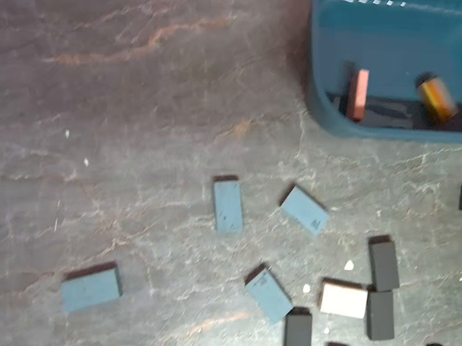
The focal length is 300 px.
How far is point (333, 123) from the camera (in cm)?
25.5
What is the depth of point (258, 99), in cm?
30.0
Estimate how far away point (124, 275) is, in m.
0.273
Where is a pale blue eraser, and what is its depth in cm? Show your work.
Location: (228, 191)
Edge pixels: (226, 180), (229, 232)
Size in pixels = √((229 - 226)² + (232 - 180)²) = 52 px
True size ≈ 4.6 cm
Depth = focal length · true size / size in pixels = 300 · 4.6 / 52 = 26.5 cm
